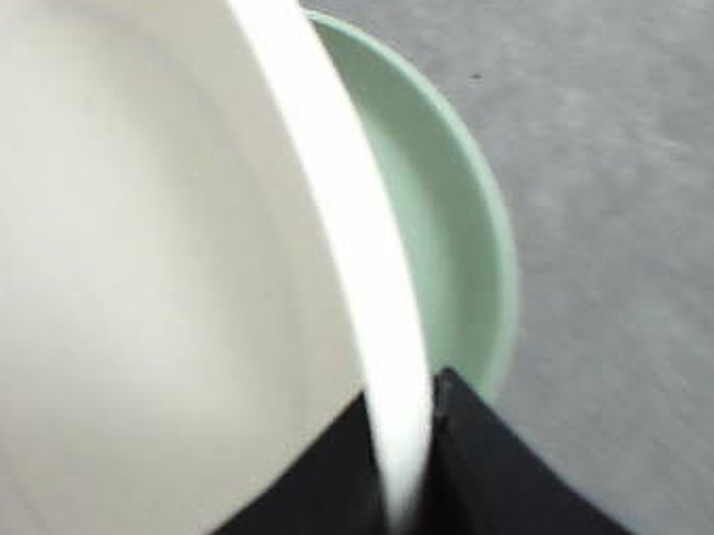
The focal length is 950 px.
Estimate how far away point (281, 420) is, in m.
0.164
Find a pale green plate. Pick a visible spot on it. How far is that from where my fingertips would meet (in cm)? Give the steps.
Where the fingertips would meet: pixel (415, 401), depth ≈ 13.3 cm
Pale green plate: pixel (443, 241), depth ≈ 36.4 cm
Ahead = object depth - fingertip depth = 36.4 - 13.3 = 23.1 cm
Right of the fingertips ≈ 1.1 cm
Down from the fingertips ≈ -1.4 cm
Total distance = sqrt(ahead^2 + right^2 + down^2) = sqrt(23.1^2 + 1.1^2 + (-1.4)^2) = 23.2 cm
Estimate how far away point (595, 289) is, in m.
0.524
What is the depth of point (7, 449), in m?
0.213
